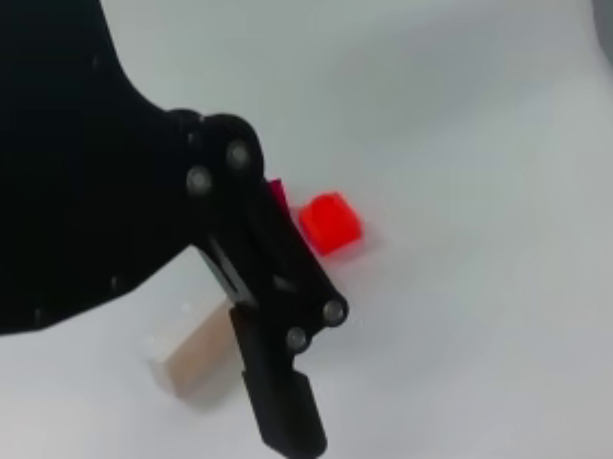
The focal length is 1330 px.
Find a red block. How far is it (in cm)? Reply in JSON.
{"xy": [332, 222], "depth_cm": 42.4}
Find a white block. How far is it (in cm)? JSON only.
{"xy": [185, 350], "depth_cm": 39.2}
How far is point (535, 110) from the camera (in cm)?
45.2
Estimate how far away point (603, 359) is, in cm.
36.6
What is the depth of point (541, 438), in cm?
35.2
